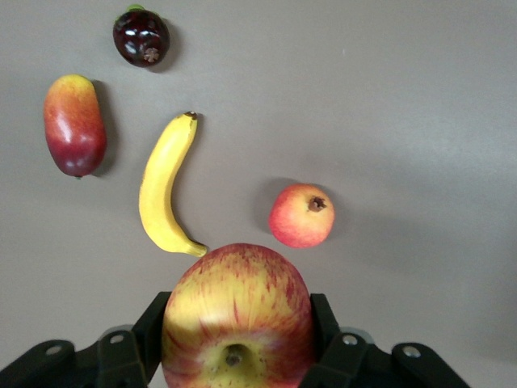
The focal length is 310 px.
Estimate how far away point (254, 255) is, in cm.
14.3
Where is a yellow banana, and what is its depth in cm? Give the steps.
Position in the image: (162, 228)
Edges: (165, 129), (174, 251)
Apparent span = sqrt((174 - 165)**2 + (251 - 129)**2) = 122 px
Real span ~ 16.0 cm
Distance = focal length * real span / apparent span = 310 * 16.0 / 122 = 40.7 cm
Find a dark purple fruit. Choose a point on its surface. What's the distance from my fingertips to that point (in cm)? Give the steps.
Where the fingertips would meet: pixel (241, 315), depth ~ 16.4 cm
Dark purple fruit: pixel (140, 32), depth ~ 33.7 cm
Ahead = object depth - fingertip depth = 33.7 - 16.4 = 17.3 cm
Right of the fingertips ~ -12.0 cm
Down from the fingertips ~ -24.1 cm
Distance = sqrt(ahead**2 + right**2 + down**2) = sqrt(17.3**2 + (-12.0)**2 + (-24.1)**2) = 32.0 cm
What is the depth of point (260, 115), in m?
0.397
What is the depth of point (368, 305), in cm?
44.9
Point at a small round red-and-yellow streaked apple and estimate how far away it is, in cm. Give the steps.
Position in the image: (237, 318)
Edges: (164, 315), (311, 315)
Apparent span = 311 - 164 = 147 px
Real span ~ 6.2 cm
Distance = focal length * real span / apparent span = 310 * 6.2 / 147 = 13.1 cm
